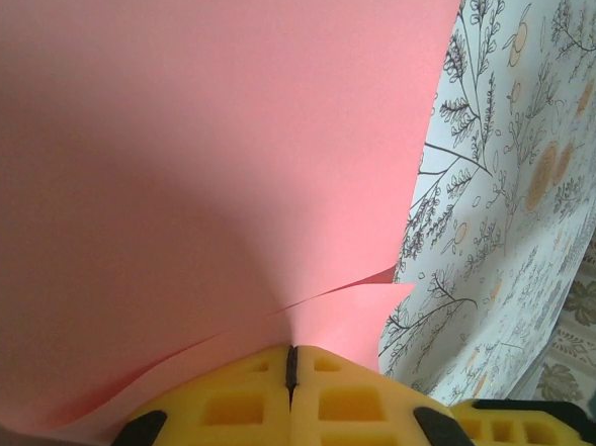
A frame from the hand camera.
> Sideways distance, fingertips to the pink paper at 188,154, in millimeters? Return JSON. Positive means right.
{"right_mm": -15}
